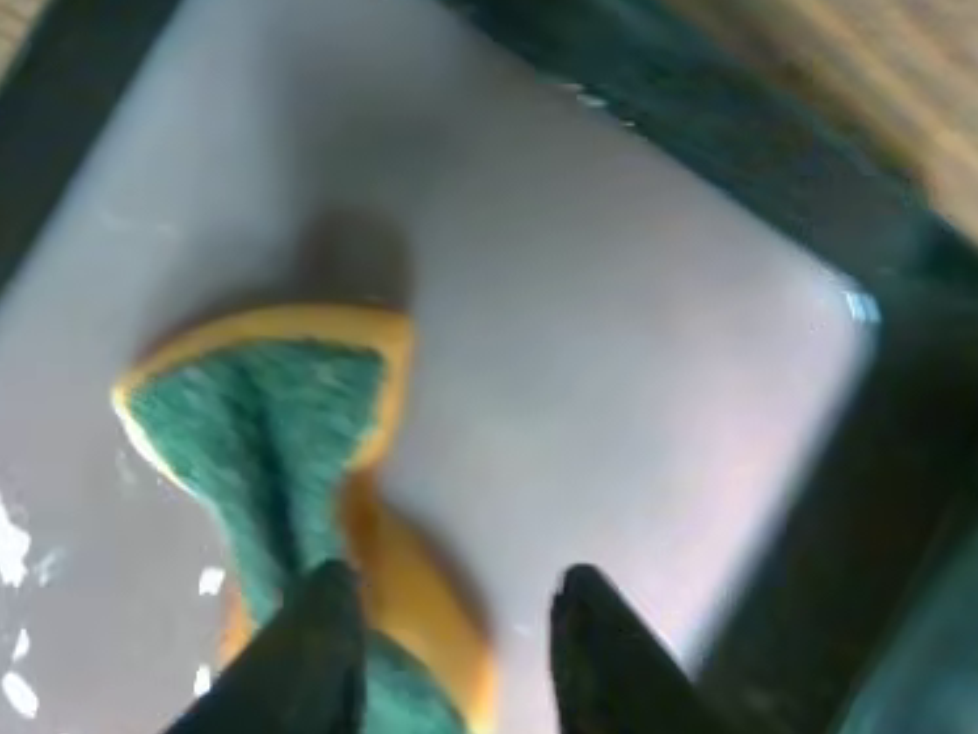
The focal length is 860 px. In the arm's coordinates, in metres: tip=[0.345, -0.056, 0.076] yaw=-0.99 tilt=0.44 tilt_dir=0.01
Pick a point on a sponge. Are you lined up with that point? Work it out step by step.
Sponge: pixel (279, 423)
Spot straight below the gripper: (359, 447)
Offset right in the picture ≈ -0.015 m
Offset up in the picture ≈ 0.005 m
Picture right, in the arm's axes = (cos(yaw), sin(yaw)) = (cos(-0.99), sin(-0.99)) = (0.549, -0.836)
Picture up, in the arm's axes = (-sin(yaw), cos(yaw)) = (0.836, 0.549)
Move = offset right · picture right + offset up · picture up = -0.015 · (0.549, -0.836) + 0.005 · (0.836, 0.549) = (-0.004, 0.015) m
Target = tip + move = (0.345, -0.056) + (-0.004, 0.015) = (0.341, -0.041) m
Length of the move = √((-0.004)² + 0.015²) = 0.016 m
Lined up (within 0.02 m)? 0.016 < 0.02, so yes
